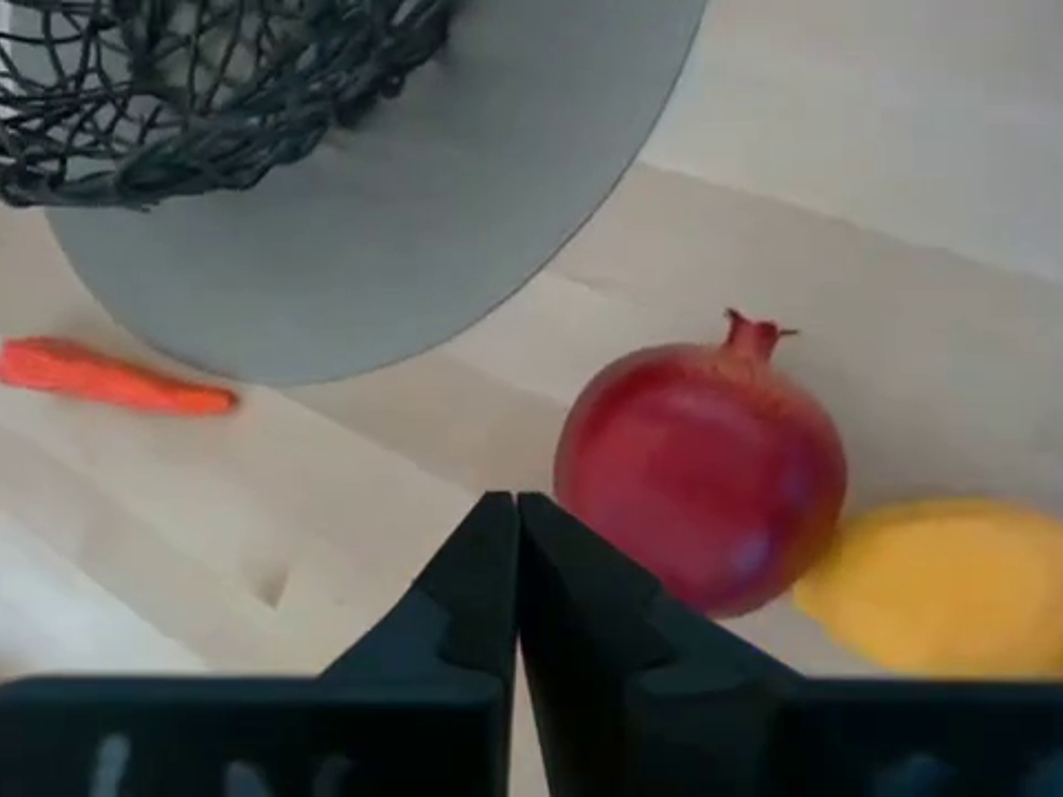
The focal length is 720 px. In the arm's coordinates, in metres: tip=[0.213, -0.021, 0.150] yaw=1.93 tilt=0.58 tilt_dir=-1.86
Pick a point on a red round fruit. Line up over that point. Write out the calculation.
Red round fruit: pixel (700, 474)
Spot straight below the gripper: (659, 452)
Error right in the image: about 0.011 m
Error up in the image: about -0.006 m
Image right, in the arm's axes = (cos(yaw), sin(yaw)) = (cos(1.93), sin(1.93)) = (-0.352, 0.936)
Image up, in the arm's axes = (-sin(yaw), cos(yaw)) = (-0.936, -0.352)
Move = error right * image right + error up * image up = 0.011 * (-0.352, 0.936) + (-0.006) * (-0.936, -0.352) = (0.002, 0.012) m
Goal = tip + move = (0.213, -0.021) + (0.002, 0.012) = (0.215, -0.009) m
Length of the move = sqrt(0.002^2 + 0.012^2) = 0.012 m
Lined up already (within 0.02 m)? 0.012 < 0.02, so yes
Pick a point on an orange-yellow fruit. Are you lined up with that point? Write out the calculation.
Orange-yellow fruit: pixel (966, 581)
Spot straight below the gripper: (659, 452)
Error right in the image: about 0.075 m
Error up in the image: about -0.033 m
Image right, in the arm's axes = (cos(yaw), sin(yaw)) = (cos(1.93), sin(1.93)) = (-0.352, 0.936)
Image up, in the arm's axes = (-sin(yaw), cos(yaw)) = (-0.936, -0.352)
Move = error right * image right + error up * image up = 0.075 * (-0.352, 0.936) + (-0.033) * (-0.936, -0.352) = (0.004, 0.082) m
Goal = tip + move = (0.213, -0.021) + (0.004, 0.082) = (0.217, 0.061) m
Length of the move = sqrt(0.004^2 + 0.082^2) = 0.082 m
Lined up (within 0.02 m)? 0.082 >= 0.02, so no
